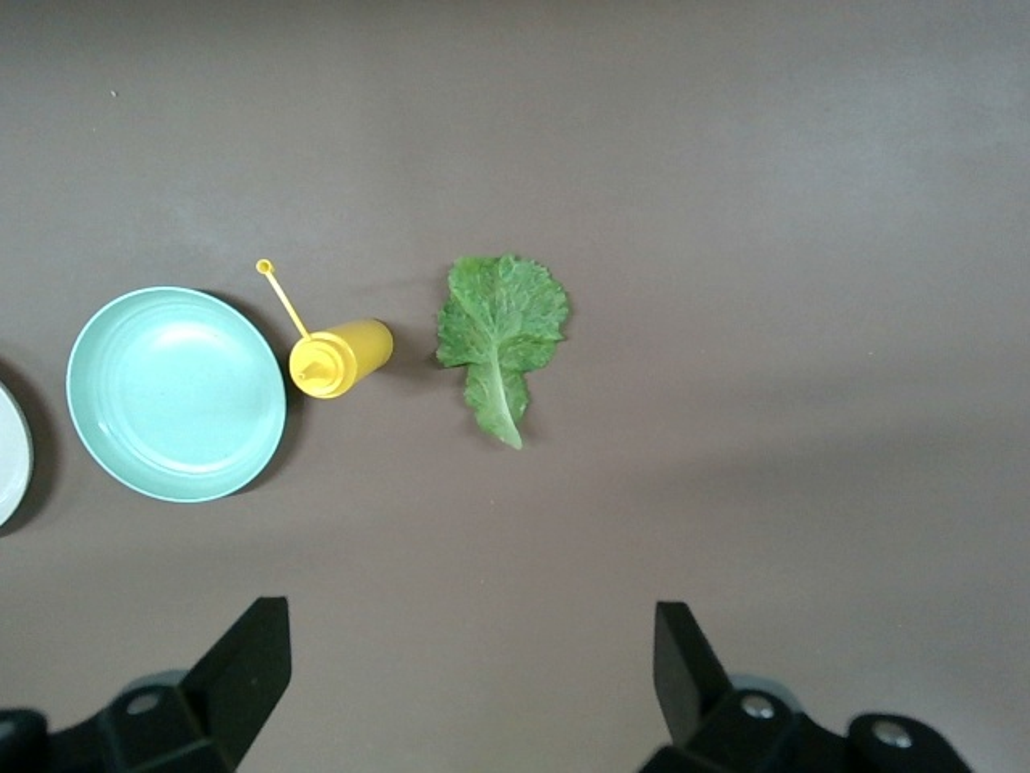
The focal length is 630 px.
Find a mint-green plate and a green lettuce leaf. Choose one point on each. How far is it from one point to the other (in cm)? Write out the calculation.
Mint-green plate: at (177, 393), depth ≈ 57.9 cm
Green lettuce leaf: at (502, 318), depth ≈ 55.5 cm
Offset in the image plane ≈ 31.2 cm
Depth offset = 57.9 - 55.5 = 2.4 cm
Distance = √(offset in the image plane² + depth offset²) = √(31.2² + 2.4²) = 31.3 cm
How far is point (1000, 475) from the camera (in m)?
0.597
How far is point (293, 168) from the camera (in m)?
0.550
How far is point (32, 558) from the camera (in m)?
0.613
